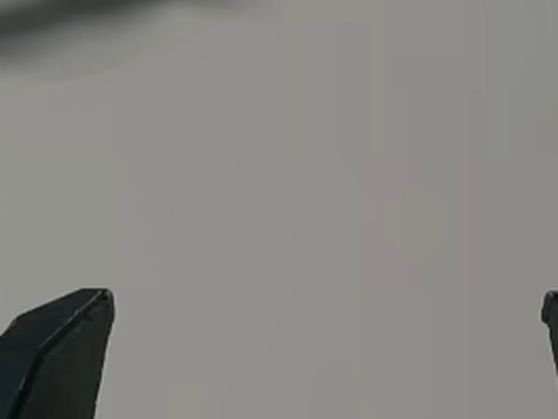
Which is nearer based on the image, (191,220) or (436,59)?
(191,220)

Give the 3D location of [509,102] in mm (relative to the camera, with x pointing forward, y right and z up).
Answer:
(347, 96, 44)

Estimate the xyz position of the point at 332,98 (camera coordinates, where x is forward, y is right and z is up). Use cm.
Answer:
(35.0, 2.3, 4.7)

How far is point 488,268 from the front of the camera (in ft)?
0.865

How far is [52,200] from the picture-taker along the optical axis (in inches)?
11.46

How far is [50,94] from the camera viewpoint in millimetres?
353

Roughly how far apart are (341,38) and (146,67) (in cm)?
9.5

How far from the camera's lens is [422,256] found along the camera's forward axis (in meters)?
0.268

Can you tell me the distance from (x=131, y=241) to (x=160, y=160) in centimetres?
4.8

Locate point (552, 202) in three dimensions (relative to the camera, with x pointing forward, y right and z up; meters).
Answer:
(0.292, 0.096, 0.002)

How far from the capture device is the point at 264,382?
0.225 m

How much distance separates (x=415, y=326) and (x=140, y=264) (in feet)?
0.295

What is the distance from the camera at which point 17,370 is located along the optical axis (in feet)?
0.311

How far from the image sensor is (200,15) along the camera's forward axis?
0.416 meters

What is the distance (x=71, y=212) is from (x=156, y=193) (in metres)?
0.031

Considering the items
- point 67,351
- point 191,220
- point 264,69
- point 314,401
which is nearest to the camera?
point 67,351

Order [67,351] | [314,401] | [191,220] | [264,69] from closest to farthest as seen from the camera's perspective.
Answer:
[67,351], [314,401], [191,220], [264,69]

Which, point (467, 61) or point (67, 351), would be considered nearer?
point (67, 351)

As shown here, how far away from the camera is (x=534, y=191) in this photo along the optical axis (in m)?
0.298

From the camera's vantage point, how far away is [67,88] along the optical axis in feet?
1.169

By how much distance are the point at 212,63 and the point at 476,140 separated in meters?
0.124

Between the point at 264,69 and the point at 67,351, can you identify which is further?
the point at 264,69

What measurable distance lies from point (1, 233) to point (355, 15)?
220 mm
